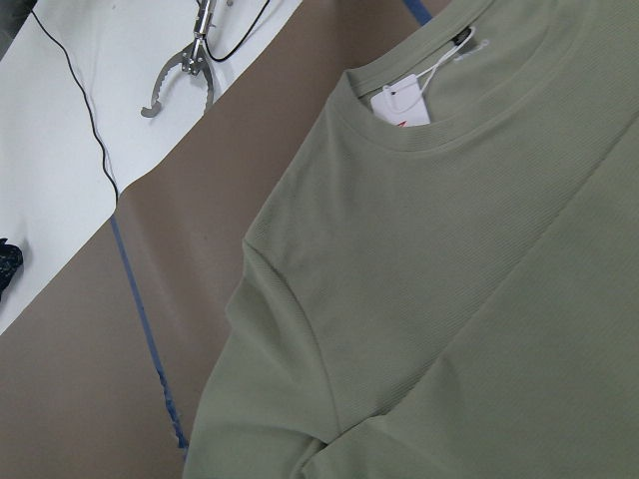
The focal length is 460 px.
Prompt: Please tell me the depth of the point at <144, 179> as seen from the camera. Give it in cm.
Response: 52.4

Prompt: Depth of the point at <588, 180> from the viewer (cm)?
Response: 27.8

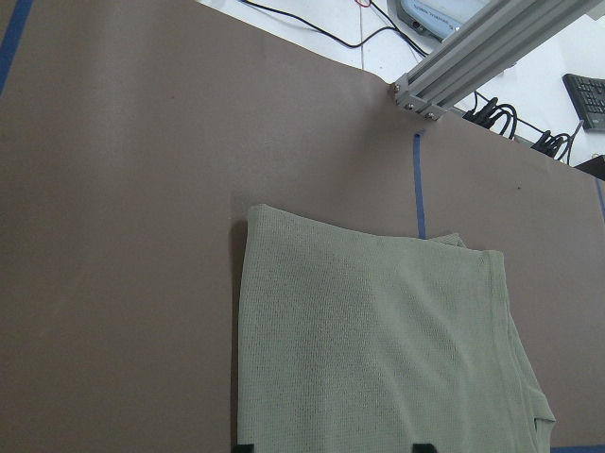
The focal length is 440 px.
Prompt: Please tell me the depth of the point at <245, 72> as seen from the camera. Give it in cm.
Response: 42.0

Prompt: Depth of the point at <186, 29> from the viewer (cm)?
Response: 40.2

